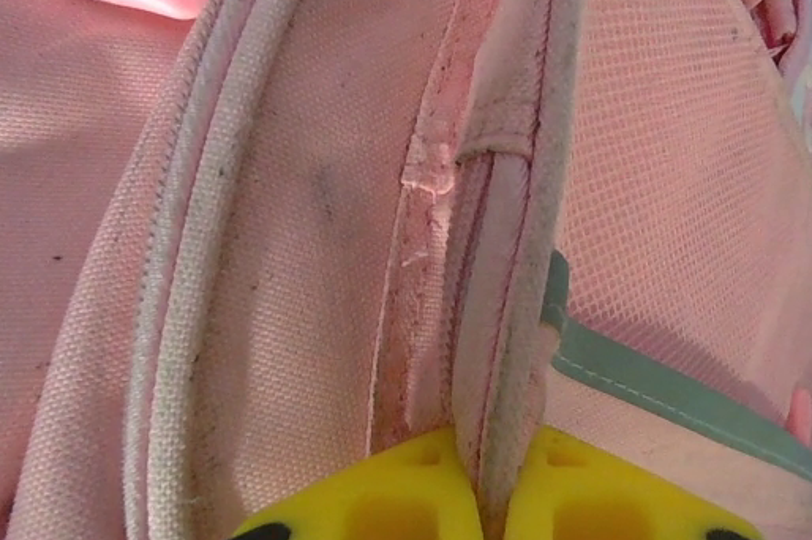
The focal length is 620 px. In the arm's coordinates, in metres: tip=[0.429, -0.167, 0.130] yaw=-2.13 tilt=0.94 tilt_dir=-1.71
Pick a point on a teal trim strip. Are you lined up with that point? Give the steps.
Teal trim strip: pixel (590, 359)
Going straight down, the gripper lands at: (400, 385)
Offset right in the picture ≈ 0.020 m
Offset up in the picture ≈ 0.006 m
Picture right, in the arm's axes = (cos(yaw), sin(yaw)) = (cos(-2.13), sin(-2.13)) = (-0.531, -0.848)
Picture up, in the arm's axes = (-sin(yaw), cos(yaw)) = (0.848, -0.531)
Move = offset right × picture right + offset up × picture up = 0.020 × (-0.531, -0.848) + 0.006 × (0.848, -0.531) = (-0.006, -0.020) m
New position = tip + move = (0.429, -0.167) + (-0.006, -0.020) = (0.423, -0.187) m
Length of the move = √((-0.006)² + (-0.020)²) = 0.021 m
Lined up (within 0.02 m)? 0.021 ≥ 0.02, so no
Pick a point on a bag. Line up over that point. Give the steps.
Bag: pixel (270, 237)
Going straight down, the gripper lands at: (400, 385)
Offset right in the picture ≈ -0.022 m
Offset up in the picture ≈ 0.029 m
Picture right, in the arm's axes = (cos(yaw), sin(yaw)) = (cos(-2.13), sin(-2.13)) = (-0.531, -0.848)
Picture up, in the arm's axes = (-sin(yaw), cos(yaw)) = (0.848, -0.531)
Move = offset right × picture right + offset up × picture up = -0.022 × (-0.531, -0.848) + 0.029 × (0.848, -0.531) = (0.036, 0.003) m
New position = tip + move = (0.429, -0.167) + (0.036, 0.003) = (0.465, -0.164) m
Length of the move = √(0.036² + 0.003²) = 0.036 m
Lined up before moving (within 0.02 m)? 0.036 ≥ 0.02, so no
